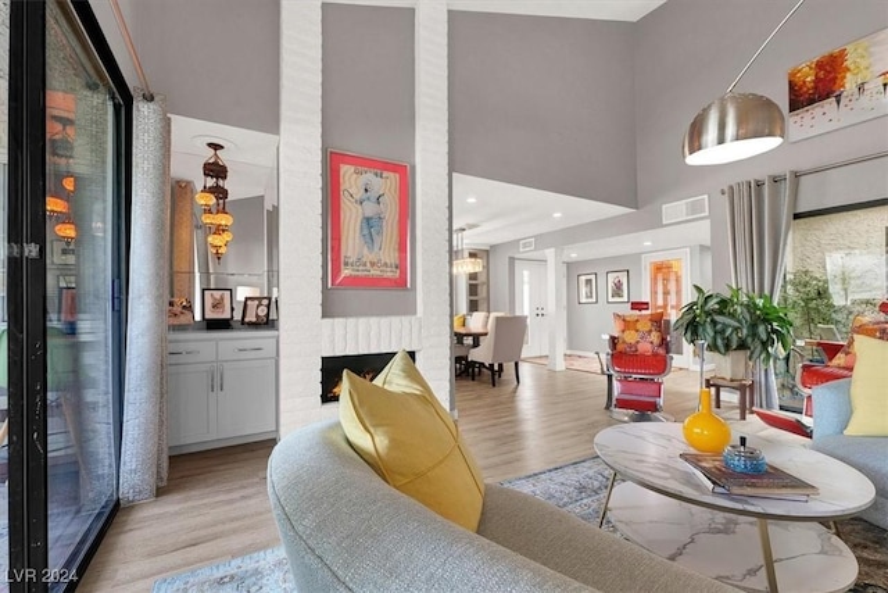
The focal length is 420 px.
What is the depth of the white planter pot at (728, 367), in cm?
405.1
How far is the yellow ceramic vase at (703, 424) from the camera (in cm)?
176.4
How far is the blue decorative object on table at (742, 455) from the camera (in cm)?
151.1
